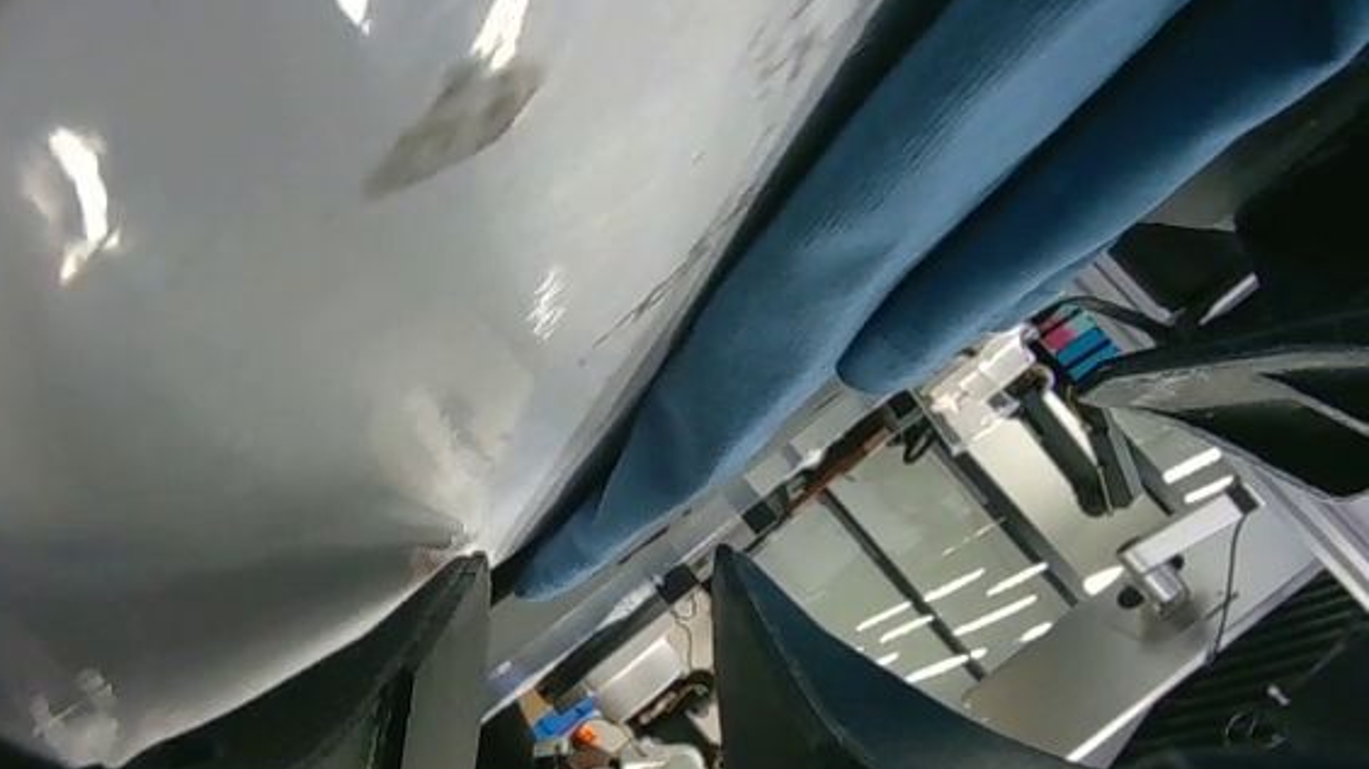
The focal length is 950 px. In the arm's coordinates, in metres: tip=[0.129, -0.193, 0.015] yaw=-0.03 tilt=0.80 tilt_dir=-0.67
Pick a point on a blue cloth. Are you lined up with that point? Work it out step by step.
Blue cloth: at (1103, 132)
Spot straight below the gripper: (533, 494)
Gap right in the picture: about 0.116 m
Gap up in the picture: about 0.004 m
Picture right, in the arm's axes = (cos(yaw), sin(yaw)) = (cos(-0.03), sin(-0.03)) = (1.000, -0.030)
Picture up, in the arm's axes = (-sin(yaw), cos(yaw)) = (0.030, 1.000)
Move = gap right * picture right + gap up * picture up = 0.116 * (1.000, -0.030) + 0.004 * (0.030, 1.000) = (0.116, 0.001) m
Goal = tip + move = (0.129, -0.193) + (0.116, 0.001) = (0.245, -0.192) m
Length of the move = sqrt(0.116^2 + 0.001^2) = 0.116 m
Lined up (within 0.02 m)? 0.116 >= 0.02, so no
